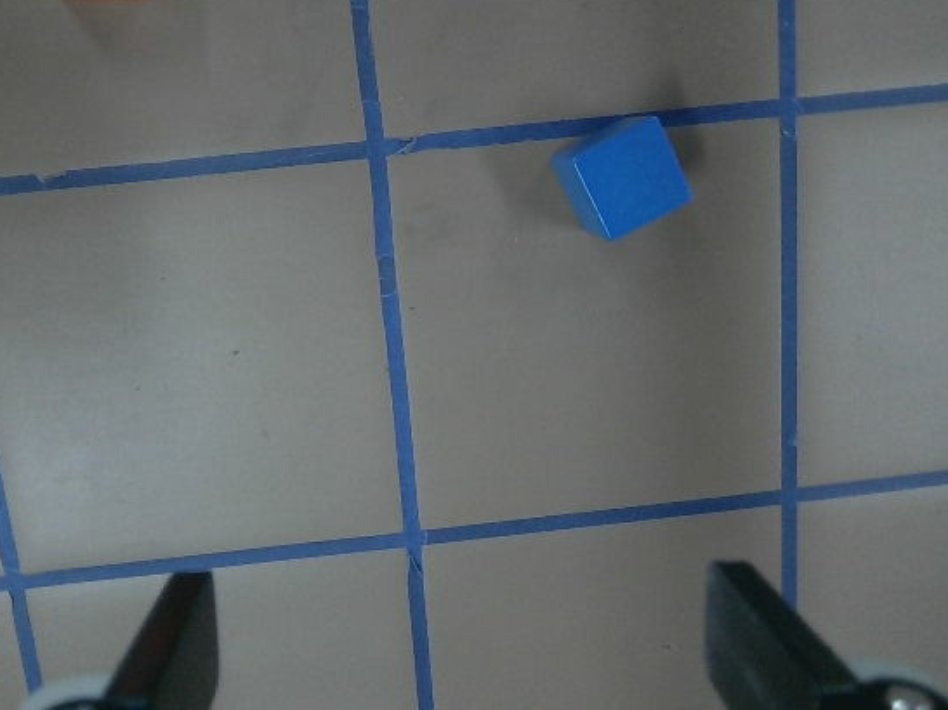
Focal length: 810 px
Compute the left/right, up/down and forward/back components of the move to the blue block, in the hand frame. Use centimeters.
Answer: 10.2 centimeters to the right, 9.2 centimeters up, 26.5 centimeters forward
